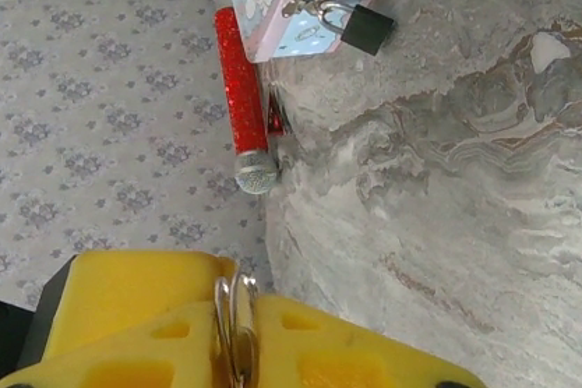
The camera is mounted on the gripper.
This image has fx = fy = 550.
[request] If someone looked at this image through the back of the sheet, on which side of the red cylinder at (239, 74) would they see the padlock, right or left?
[reply] Left
[request] In a left-right mirrored copy of the photo, which side of the red cylinder at (239, 74) is the padlock on, right or left?
[reply] Left
[request] After exchanging the positions of the padlock and the red cylinder at (239, 74), would the camera see the red cylinder at (239, 74) as the nearer of the two?
[reply] Yes
